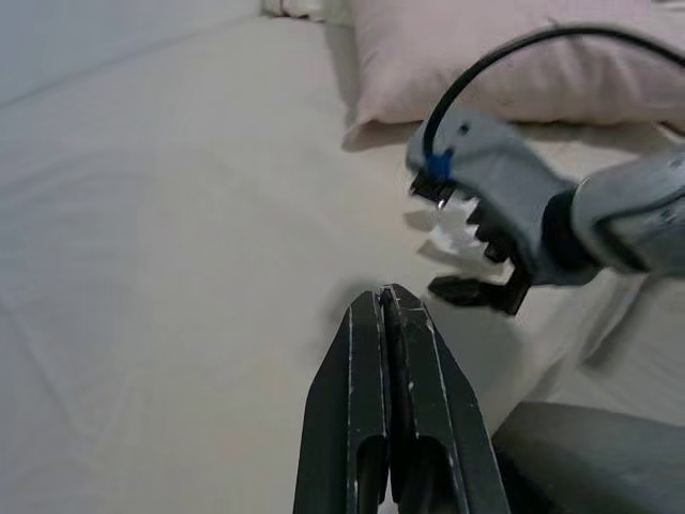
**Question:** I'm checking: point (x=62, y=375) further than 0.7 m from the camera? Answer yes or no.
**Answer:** no

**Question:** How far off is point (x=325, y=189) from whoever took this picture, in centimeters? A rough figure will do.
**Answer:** It's about 46 cm away.

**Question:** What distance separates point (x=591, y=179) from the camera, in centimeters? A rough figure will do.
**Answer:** I'd estimate 23 cm.

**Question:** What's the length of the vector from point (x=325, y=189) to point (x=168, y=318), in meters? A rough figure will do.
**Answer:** Estimated: 0.20 m.

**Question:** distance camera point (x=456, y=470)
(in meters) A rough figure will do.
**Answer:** 0.06 m from the camera.

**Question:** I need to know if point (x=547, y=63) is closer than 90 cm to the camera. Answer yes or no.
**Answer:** yes

